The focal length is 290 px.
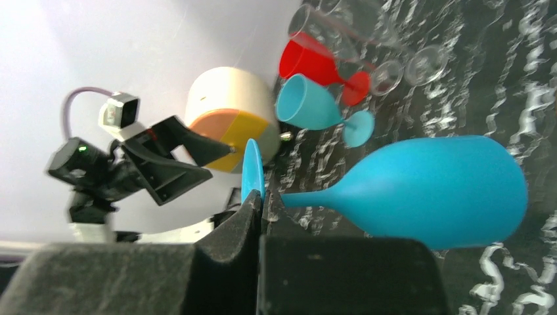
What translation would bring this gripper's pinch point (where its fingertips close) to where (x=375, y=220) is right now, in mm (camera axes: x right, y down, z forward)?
(63, 17, 14)

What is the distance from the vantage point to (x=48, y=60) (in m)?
0.68

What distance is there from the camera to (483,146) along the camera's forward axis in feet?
0.58

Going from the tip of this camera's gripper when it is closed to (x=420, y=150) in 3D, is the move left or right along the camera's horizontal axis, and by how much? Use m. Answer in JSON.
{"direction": "right", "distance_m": 0.094}

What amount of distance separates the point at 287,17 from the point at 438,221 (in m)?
0.94

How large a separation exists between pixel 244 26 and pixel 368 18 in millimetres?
603

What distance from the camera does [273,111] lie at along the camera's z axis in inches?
28.88

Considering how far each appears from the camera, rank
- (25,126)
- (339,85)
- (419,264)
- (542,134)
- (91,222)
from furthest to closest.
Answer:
(25,126), (339,85), (91,222), (542,134), (419,264)

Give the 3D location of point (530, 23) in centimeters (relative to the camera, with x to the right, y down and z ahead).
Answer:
(31.5, -17.2, 35.3)

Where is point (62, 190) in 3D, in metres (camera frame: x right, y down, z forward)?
(-0.574, 0.080, 0.748)

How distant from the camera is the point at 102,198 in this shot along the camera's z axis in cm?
45.9

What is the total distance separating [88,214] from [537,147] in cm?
62.8

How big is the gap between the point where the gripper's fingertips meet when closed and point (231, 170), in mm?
658

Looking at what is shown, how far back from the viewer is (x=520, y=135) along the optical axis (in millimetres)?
331

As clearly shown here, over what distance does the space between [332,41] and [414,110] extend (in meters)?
0.17

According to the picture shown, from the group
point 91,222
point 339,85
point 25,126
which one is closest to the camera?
point 91,222

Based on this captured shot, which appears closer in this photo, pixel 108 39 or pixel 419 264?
pixel 419 264

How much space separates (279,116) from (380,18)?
21.0 cm

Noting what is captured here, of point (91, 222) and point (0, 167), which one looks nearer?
point (91, 222)

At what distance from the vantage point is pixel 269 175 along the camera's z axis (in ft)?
2.64

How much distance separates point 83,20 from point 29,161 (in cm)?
37.7

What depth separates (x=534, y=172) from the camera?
0.31m

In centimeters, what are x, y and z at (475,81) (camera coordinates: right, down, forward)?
(27.3, -11.0, 39.1)

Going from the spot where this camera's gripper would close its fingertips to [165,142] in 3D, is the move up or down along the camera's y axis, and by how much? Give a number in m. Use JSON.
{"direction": "up", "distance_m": 0.047}

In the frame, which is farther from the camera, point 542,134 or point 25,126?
point 25,126

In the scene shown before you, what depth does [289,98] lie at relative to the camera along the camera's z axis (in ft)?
1.67

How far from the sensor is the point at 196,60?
0.84 meters
